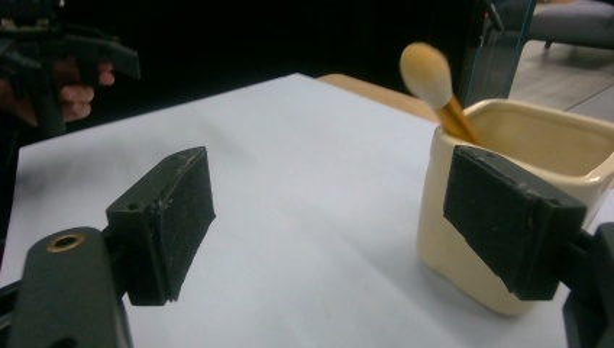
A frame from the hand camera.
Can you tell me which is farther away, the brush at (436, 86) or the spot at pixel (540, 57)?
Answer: The spot at pixel (540, 57).
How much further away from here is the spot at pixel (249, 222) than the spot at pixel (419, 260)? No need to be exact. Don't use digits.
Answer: Five centimetres.
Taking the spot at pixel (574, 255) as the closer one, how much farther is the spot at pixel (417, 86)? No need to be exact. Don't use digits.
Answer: Ten centimetres.
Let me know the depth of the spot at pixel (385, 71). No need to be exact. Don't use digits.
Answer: One hundred forty-eight centimetres.
